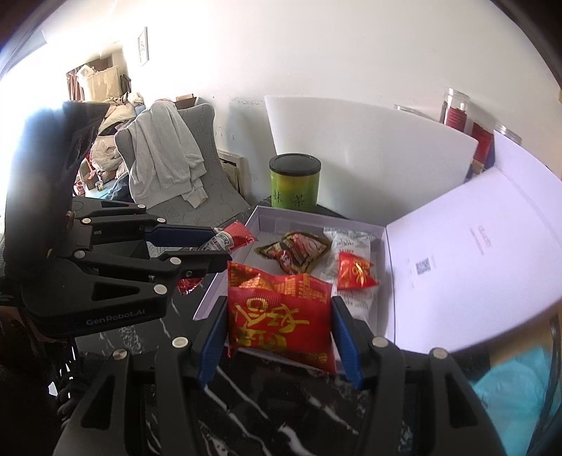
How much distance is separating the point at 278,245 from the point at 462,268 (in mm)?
244

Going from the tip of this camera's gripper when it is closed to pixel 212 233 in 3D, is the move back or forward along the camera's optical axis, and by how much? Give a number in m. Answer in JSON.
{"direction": "forward", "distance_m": 0.045}

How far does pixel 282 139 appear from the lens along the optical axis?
36.7 centimetres

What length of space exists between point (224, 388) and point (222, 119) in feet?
3.358

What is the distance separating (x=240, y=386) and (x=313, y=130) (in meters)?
0.386

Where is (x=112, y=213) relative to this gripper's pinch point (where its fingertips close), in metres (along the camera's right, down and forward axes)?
(-0.130, -0.059, 0.001)

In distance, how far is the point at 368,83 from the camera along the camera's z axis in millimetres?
392

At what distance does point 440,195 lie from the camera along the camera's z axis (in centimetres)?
25.7

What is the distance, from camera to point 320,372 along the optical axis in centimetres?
22.3

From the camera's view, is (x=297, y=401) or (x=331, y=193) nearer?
(x=297, y=401)

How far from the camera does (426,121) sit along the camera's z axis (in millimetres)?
203

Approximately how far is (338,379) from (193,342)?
21.5 centimetres

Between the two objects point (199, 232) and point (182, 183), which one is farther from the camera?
point (182, 183)

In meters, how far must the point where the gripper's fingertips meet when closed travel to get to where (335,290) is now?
0.144

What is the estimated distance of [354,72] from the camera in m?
0.397

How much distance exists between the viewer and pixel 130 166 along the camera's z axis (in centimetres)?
66.2

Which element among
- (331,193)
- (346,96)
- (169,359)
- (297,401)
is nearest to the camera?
(169,359)

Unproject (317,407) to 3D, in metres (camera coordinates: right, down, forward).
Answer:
(0.043, 0.187, 0.191)

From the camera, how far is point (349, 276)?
252 mm

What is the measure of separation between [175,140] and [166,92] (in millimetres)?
873

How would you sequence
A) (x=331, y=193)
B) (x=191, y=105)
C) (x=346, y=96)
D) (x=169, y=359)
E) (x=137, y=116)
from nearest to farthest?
(x=169, y=359), (x=331, y=193), (x=346, y=96), (x=137, y=116), (x=191, y=105)

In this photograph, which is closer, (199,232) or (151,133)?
(199,232)

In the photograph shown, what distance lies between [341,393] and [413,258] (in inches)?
7.44

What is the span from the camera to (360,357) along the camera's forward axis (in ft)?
0.215

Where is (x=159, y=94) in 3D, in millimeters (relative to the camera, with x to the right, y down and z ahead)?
(-937, -1169, 1207)

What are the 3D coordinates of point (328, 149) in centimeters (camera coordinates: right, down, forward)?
(8.3, -15.7, 33.4)

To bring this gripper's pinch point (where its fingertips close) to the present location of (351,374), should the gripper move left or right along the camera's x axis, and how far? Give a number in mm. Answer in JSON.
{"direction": "right", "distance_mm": 27}
